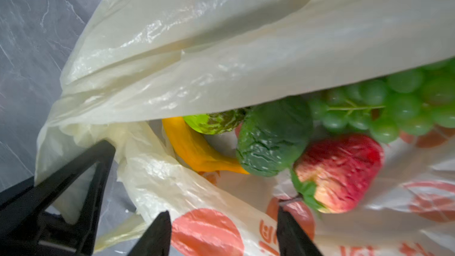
If a curtain were drawn across the photo starting from the right edge, would the red fruit at (340, 163) be hidden before the centre is?
A: no B: yes
B

Would the red fruit at (340, 163) sit on the right once the photo is rotated through 180 degrees?
A: no B: yes
A

